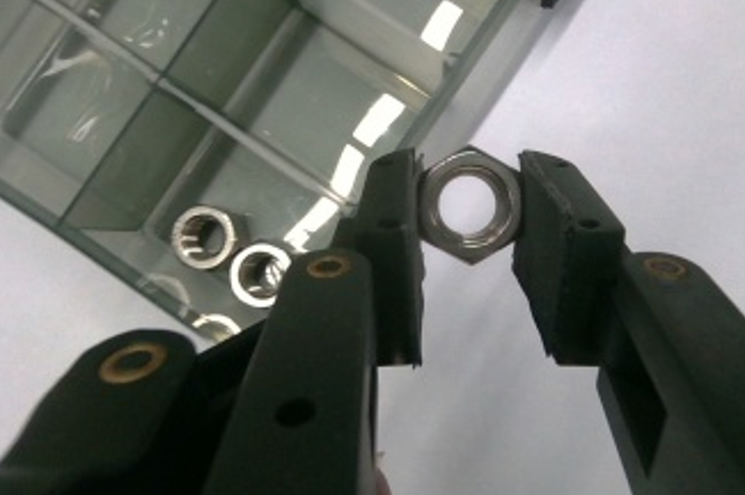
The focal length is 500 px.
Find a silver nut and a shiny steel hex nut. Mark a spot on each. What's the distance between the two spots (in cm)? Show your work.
Silver nut: at (468, 163), depth ≈ 10.3 cm
Shiny steel hex nut: at (260, 266), depth ≈ 16.8 cm
Difference in the image plane ≈ 7.1 cm
Depth difference = 16.8 - 10.3 = 6.5 cm
Straight-line distance = √(difference in the image plane² + depth difference²) = √(7.1² + 6.5²) = 9.6 cm
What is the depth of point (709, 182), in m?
0.17
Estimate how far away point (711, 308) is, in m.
0.07
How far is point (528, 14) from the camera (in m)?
0.17
